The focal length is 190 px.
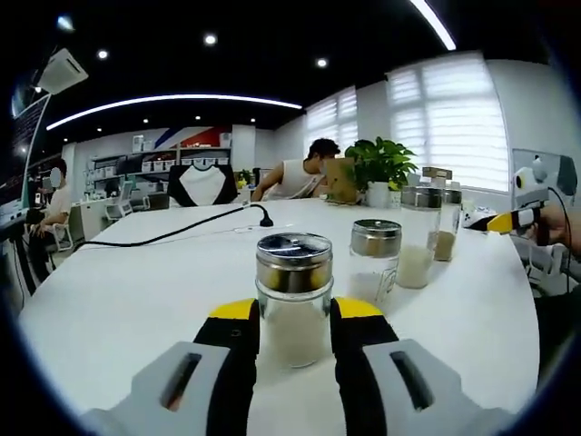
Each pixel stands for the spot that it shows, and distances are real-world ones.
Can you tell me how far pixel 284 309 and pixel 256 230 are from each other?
390 millimetres

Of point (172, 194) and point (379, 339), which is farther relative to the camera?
point (172, 194)

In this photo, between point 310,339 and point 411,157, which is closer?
point 310,339

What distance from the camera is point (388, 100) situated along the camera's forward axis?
7.234 feet

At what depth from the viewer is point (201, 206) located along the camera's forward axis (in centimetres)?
96.2

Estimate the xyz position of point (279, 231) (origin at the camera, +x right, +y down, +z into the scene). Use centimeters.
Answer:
(-4.3, 3.6, 46.5)

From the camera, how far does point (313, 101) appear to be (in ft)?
11.992

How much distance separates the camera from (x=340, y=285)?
0.716ft

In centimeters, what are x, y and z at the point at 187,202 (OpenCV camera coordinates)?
(-66.5, -8.8, 102.4)

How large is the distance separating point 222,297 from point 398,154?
899mm

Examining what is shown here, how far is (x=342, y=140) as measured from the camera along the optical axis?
319.1 cm

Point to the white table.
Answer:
[136, 291]

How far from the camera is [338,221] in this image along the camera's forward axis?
23.30 inches

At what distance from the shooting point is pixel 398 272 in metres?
0.202

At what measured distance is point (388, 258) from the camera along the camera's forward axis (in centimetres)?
13.5

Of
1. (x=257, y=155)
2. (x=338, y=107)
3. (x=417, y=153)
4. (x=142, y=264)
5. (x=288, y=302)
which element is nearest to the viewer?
(x=288, y=302)

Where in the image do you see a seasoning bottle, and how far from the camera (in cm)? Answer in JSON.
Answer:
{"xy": [293, 298], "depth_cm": 9.1}

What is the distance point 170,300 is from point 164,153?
5021 mm

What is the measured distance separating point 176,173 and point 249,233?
0.904 meters
